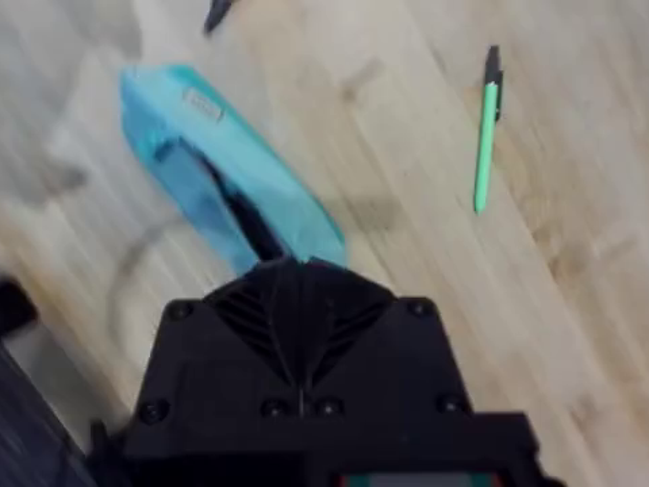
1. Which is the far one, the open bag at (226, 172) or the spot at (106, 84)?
It's the spot at (106, 84).
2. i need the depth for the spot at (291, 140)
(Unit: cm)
Looks like 42.3 cm.
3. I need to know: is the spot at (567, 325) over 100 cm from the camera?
nope
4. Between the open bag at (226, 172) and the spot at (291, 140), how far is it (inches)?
That's roughly 4.1 in.
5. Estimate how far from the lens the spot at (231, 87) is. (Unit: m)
I'd say 0.409 m.
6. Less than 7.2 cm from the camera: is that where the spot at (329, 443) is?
nope
